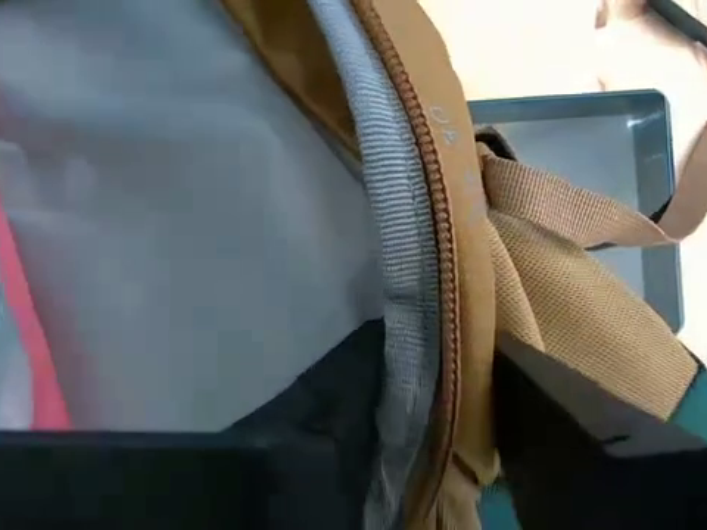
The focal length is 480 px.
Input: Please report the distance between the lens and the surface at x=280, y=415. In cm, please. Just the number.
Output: 6
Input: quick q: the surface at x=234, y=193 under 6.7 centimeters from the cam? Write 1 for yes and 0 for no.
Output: 0
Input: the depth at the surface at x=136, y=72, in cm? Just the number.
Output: 15
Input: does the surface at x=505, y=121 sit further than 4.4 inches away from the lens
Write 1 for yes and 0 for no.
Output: 1
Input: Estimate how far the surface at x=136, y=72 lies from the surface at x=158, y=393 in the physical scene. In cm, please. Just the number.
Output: 10
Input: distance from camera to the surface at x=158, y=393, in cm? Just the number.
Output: 14
